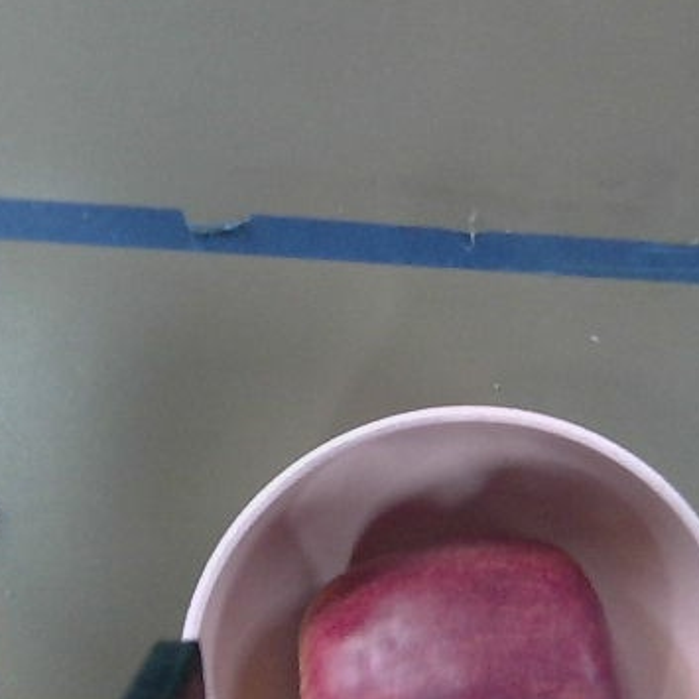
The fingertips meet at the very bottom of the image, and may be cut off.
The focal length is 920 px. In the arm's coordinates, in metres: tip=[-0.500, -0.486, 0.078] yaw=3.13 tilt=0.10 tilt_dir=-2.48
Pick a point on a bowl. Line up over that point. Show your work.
Bowl: at (424, 477)
Spot straight below the gripper: (458, 608)
Gap right in the image ~ -0.004 m
Gap up in the image ~ 0.021 m
Image right, in the arm's axes = (cos(yaw), sin(yaw)) = (cos(3.13), sin(3.13)) = (-1.000, 0.012)
Image up, in the arm's axes = (-sin(yaw), cos(yaw)) = (-0.012, -1.000)
Move = gap right * image right + gap up * image up = -0.004 * (-1.000, 0.012) + 0.021 * (-0.012, -1.000) = (0.004, -0.021) m
New position = tip + move = (-0.500, -0.486) + (0.004, -0.021) = (-0.496, -0.507) m
Distance to move = sqrt(0.004**2 + (-0.021)**2) = 0.021 m
Already lined up (within 0.02 m)? 0.021 >= 0.02, so no
